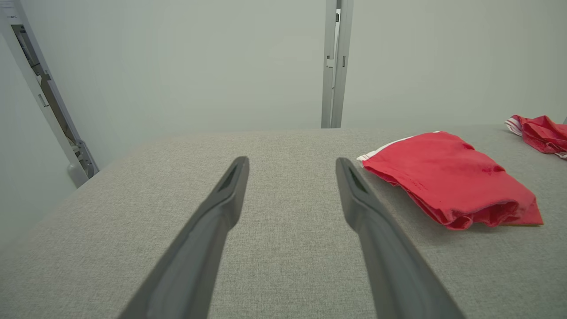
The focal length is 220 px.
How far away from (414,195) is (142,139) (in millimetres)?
965

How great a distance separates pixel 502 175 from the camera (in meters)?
0.266

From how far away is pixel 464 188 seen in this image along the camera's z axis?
23.5 cm

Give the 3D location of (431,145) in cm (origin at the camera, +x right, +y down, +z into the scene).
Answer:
(21.0, -0.9, 30.2)

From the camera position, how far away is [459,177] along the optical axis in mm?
252

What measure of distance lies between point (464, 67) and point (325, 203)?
2.684 feet

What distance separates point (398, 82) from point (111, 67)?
1.013 metres

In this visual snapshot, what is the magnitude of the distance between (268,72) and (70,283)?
698mm

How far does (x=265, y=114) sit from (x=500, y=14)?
84.8 cm

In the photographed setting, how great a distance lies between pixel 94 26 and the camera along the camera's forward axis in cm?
67.2

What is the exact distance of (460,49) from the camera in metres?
0.703

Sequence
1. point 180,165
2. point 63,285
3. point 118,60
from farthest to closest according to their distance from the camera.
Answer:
point 118,60, point 180,165, point 63,285

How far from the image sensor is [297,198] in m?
0.295

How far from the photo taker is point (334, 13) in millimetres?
660

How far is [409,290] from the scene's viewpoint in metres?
0.057

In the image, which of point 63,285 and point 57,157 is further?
point 57,157

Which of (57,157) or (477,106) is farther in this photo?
(477,106)

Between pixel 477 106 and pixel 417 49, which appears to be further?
pixel 477 106

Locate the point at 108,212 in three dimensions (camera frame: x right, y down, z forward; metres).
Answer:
(-0.247, 0.086, 0.297)

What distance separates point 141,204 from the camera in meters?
0.307

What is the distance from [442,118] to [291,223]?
85.6cm

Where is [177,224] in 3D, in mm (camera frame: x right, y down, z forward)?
(-133, 91, 270)

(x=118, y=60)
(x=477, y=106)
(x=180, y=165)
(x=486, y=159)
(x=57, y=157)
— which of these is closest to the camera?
(x=486, y=159)
